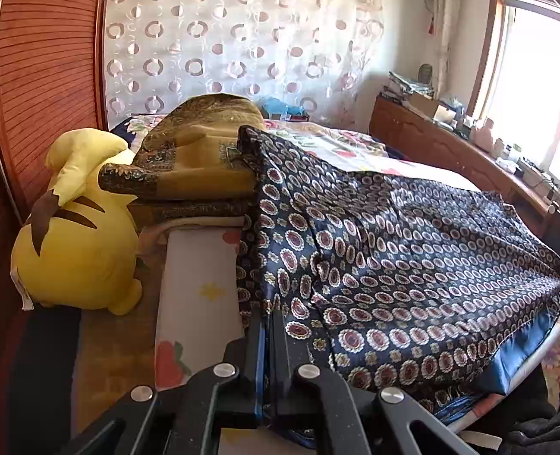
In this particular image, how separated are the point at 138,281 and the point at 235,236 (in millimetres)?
289

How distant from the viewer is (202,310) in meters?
0.177

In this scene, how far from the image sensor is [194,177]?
8.74 inches

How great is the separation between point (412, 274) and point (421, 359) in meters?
0.099

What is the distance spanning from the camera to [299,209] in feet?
0.708

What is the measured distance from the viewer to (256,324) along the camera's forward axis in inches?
4.36

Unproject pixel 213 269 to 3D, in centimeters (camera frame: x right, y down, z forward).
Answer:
(-5.4, 3.4, 21.0)

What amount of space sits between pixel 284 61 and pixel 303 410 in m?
2.200

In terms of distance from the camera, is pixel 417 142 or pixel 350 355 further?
pixel 417 142

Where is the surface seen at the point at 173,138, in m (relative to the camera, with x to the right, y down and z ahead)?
(-0.137, -0.120, 0.317)

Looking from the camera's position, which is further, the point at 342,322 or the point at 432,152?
the point at 432,152

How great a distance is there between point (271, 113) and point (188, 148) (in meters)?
1.791

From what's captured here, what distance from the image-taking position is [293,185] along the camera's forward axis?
234 mm

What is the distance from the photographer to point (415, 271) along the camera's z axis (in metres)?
0.233

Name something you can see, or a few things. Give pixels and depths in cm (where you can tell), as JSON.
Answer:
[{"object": "yellow plush toy", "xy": [77, 249], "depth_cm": 29.9}, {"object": "folded mustard patterned blanket", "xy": [197, 163]}]

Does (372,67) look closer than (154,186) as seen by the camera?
No

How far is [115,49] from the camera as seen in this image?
135.3 centimetres

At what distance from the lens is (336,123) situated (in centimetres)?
218.9
